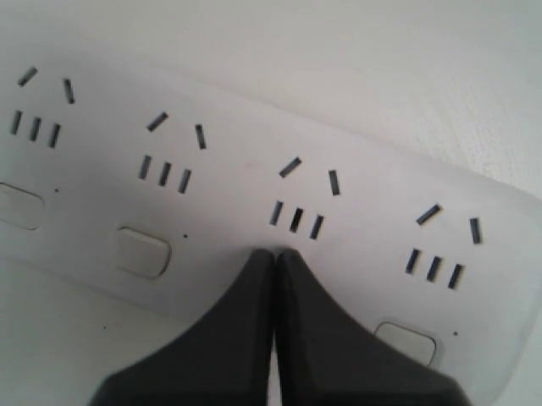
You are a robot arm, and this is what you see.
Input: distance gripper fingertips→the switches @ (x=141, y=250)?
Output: about 4.5 cm
